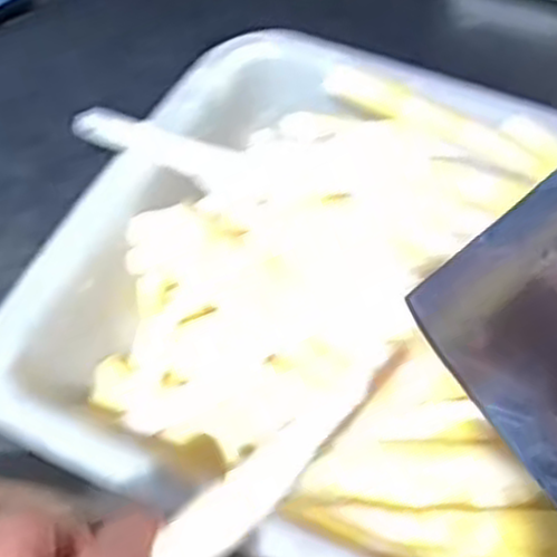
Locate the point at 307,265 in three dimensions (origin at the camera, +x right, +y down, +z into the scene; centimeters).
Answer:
(1.7, -0.7, 47.5)

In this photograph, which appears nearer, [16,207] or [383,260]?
[383,260]

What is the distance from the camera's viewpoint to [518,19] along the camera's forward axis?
2.514 feet

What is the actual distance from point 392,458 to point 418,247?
0.121 metres

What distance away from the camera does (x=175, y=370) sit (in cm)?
50.8

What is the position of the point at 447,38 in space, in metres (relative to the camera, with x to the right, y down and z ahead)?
(0.157, -0.221, 0.787)

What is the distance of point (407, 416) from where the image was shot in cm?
47.0

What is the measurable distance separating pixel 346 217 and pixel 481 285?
0.564 ft

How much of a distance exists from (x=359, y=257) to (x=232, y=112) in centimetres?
16.3

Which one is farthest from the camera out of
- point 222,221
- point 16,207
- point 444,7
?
point 444,7

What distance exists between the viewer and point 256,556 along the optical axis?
1.296 feet

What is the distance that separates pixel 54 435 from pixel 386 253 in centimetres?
20.1

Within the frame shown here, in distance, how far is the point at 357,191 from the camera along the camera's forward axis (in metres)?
0.470

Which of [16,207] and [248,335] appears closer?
[248,335]

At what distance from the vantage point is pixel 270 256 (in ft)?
1.560

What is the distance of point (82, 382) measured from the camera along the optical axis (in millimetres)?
521

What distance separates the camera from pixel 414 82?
0.549 m

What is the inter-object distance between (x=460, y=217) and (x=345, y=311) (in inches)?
3.29

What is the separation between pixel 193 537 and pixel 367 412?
224 mm

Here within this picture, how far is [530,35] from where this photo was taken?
76.7 centimetres

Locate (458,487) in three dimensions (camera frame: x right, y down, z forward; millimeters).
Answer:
(101, 117, 459)

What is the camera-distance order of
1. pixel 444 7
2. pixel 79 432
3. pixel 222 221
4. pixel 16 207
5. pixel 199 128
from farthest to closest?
pixel 444 7, pixel 16 207, pixel 199 128, pixel 222 221, pixel 79 432

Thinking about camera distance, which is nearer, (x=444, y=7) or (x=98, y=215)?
(x=98, y=215)
